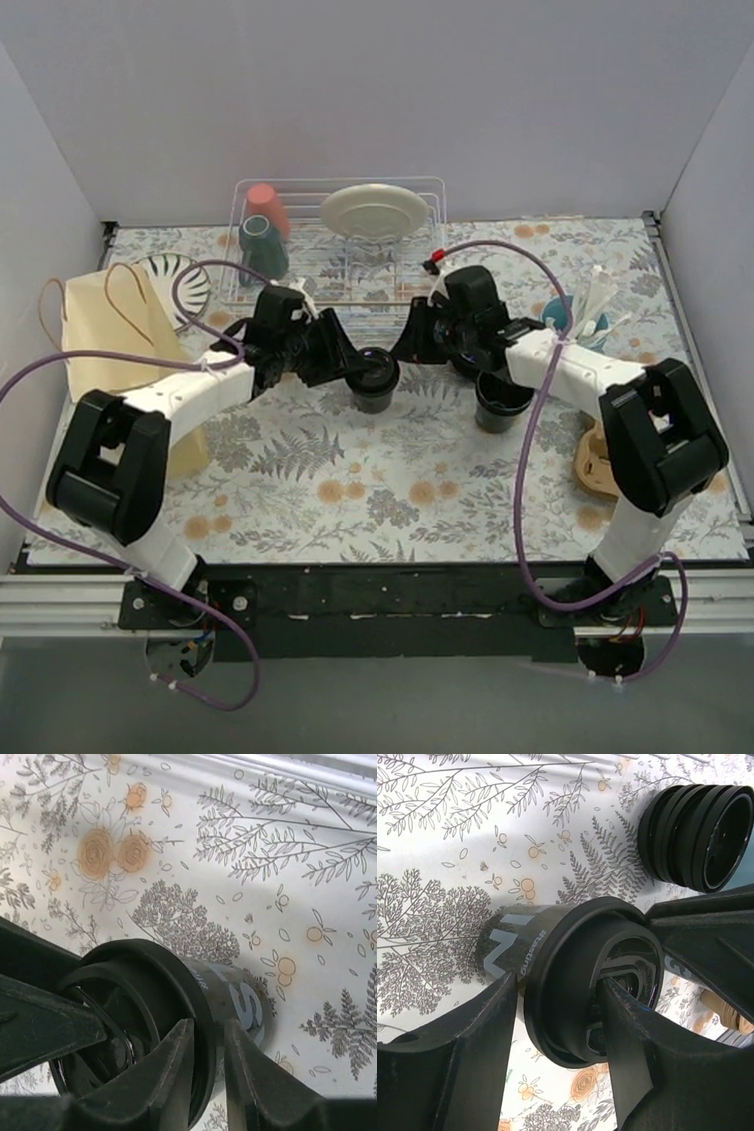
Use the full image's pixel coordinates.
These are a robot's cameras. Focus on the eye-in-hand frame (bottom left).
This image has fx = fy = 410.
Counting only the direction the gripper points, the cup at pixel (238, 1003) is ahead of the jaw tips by 3.4 cm.
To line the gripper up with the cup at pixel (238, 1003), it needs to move 1.4 cm right.
